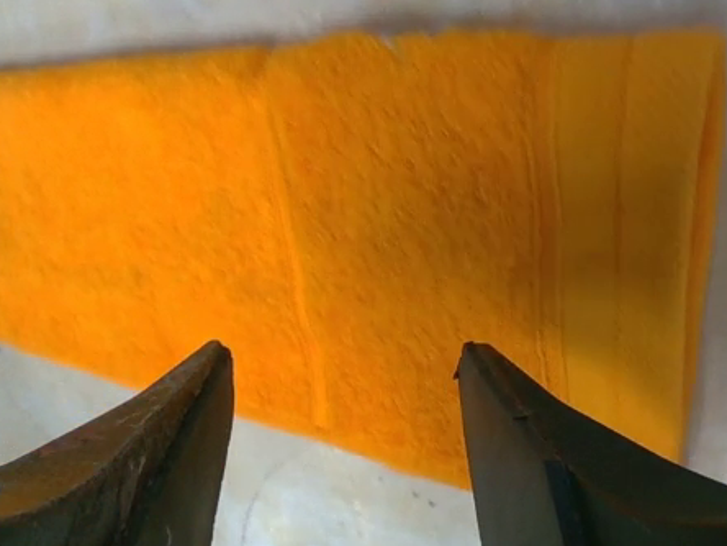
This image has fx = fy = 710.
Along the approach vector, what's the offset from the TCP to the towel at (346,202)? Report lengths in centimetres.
4.5cm.
